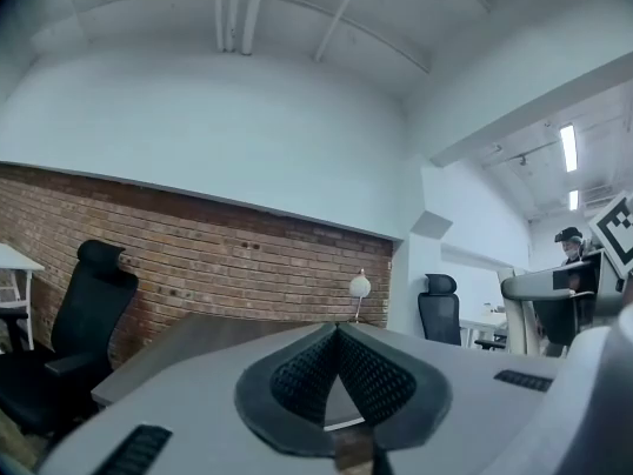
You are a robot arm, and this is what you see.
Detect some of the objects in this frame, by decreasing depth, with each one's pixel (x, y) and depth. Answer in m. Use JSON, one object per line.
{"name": "white desk", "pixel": [486, 325], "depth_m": 1.379}
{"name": "black office chair", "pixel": [439, 306], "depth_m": 1.142}
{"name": "white round lamp", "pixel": [360, 287], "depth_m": 1.032}

